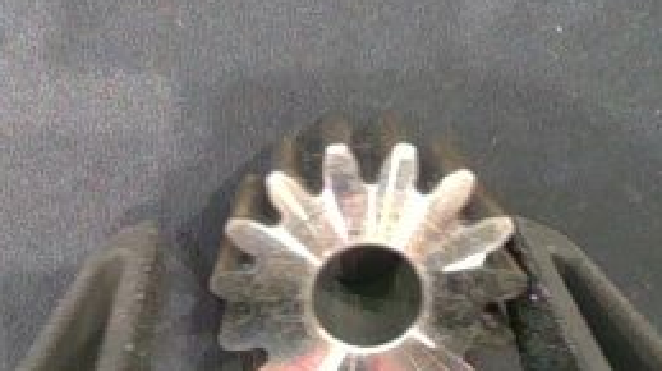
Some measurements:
Input: Say how far the surface at (108,85) is from the surface at (440,152).
Output: About 5.2 cm.
Input: Locate the gear and estimate the distance from the camera (centimeters).
Output: (366,285), 11.7 cm
